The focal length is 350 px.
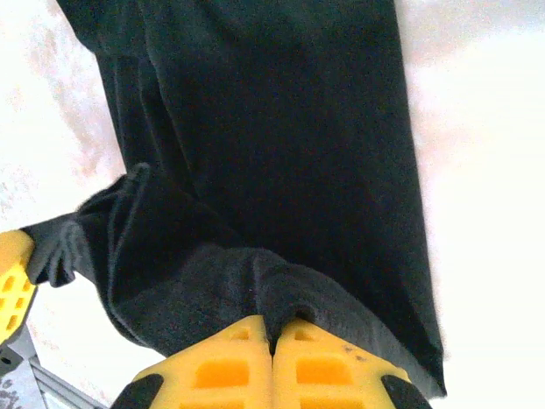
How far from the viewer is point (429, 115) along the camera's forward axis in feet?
0.534

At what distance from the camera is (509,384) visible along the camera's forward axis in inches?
7.01

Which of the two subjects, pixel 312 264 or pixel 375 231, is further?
pixel 312 264

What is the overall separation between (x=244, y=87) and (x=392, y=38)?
86 mm

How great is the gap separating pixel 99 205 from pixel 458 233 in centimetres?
17.1

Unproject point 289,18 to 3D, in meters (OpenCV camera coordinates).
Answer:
(0.009, -0.097, 0.179)

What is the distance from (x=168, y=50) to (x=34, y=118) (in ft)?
0.785

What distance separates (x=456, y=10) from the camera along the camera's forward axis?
0.146m

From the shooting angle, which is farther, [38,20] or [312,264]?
[38,20]

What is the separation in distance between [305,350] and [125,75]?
0.257 metres

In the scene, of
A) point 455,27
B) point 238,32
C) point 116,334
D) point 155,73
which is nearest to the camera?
point 455,27

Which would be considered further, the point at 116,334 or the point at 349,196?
the point at 116,334

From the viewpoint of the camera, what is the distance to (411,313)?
0.627ft

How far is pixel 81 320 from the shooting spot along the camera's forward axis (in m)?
0.454

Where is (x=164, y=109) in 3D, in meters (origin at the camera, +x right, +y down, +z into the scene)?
(-0.077, -0.067, 0.245)

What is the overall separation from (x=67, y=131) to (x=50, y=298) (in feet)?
0.936

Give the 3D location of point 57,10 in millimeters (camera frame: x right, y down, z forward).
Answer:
(-184, -166, 292)

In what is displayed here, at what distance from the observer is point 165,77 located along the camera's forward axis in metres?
0.228

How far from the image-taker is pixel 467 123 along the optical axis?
0.156 m

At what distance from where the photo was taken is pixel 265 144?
210 mm

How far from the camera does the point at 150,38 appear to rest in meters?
0.225

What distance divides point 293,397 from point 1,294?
0.211m

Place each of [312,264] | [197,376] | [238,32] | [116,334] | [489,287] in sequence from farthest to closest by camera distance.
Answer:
[116,334]
[312,264]
[238,32]
[489,287]
[197,376]
